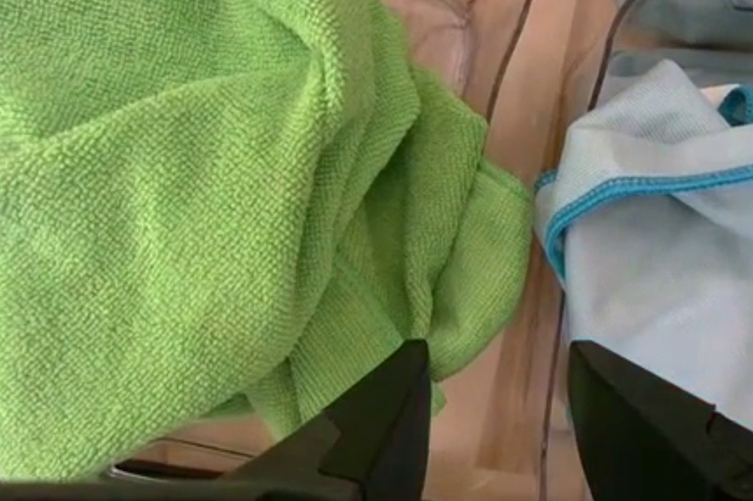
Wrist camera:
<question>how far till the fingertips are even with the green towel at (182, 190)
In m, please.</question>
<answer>0.057 m</answer>
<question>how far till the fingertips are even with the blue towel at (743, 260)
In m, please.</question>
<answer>0.095 m</answer>
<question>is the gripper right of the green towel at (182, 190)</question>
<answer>yes</answer>
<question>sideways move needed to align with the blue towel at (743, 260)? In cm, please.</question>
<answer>9.5 cm to the right</answer>
